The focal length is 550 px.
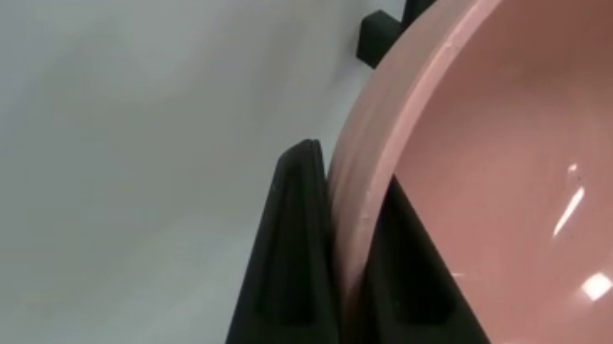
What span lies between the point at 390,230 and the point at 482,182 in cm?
7.3

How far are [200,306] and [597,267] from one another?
0.508 ft

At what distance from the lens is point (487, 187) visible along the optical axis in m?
0.156

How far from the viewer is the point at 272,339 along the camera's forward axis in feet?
0.235

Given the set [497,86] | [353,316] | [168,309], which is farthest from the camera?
[168,309]

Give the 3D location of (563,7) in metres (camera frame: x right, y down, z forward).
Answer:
(0.061, -0.039, 0.131)

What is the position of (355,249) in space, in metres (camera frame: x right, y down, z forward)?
(0.008, 0.012, 0.087)

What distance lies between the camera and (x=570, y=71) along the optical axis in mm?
149

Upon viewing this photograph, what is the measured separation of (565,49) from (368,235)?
0.090m

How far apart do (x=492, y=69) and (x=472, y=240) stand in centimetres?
5.0

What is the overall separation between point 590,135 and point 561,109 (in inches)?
0.55

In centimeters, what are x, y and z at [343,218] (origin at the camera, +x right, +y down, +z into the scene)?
(0.6, 0.8, 9.2)

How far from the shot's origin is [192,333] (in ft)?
0.809

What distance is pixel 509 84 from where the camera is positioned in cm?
14.4

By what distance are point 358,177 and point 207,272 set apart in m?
0.148

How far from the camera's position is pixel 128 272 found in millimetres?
187

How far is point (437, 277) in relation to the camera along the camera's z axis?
0.269 ft

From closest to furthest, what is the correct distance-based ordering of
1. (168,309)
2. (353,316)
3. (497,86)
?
(353,316), (497,86), (168,309)

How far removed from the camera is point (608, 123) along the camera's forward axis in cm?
16.1

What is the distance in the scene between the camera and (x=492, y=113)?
0.148 metres

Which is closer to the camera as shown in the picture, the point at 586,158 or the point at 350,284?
the point at 350,284

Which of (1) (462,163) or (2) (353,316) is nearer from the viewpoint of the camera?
(2) (353,316)
